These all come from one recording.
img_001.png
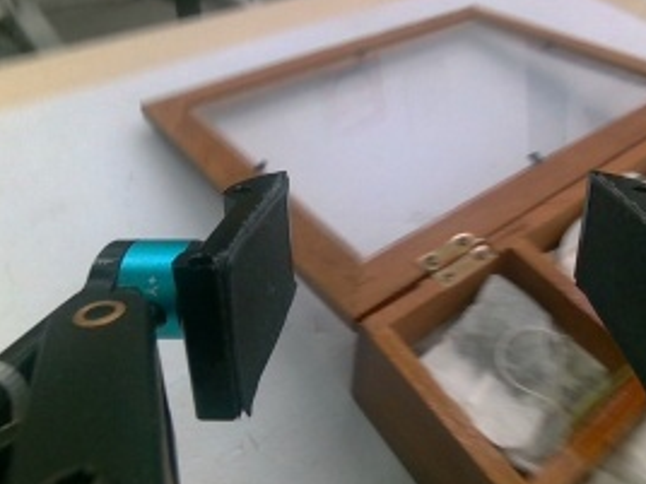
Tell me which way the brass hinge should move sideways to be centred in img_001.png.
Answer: left
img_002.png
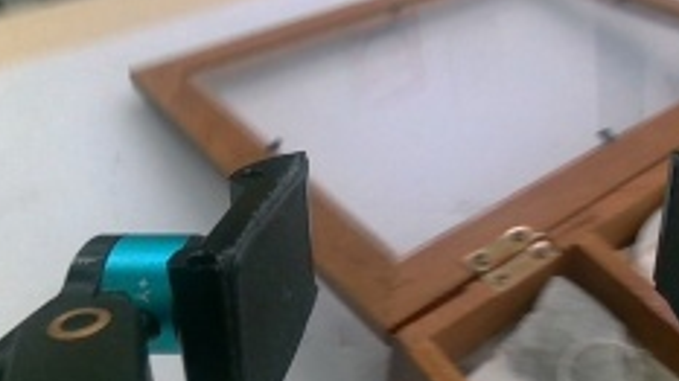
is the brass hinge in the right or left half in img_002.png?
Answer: right
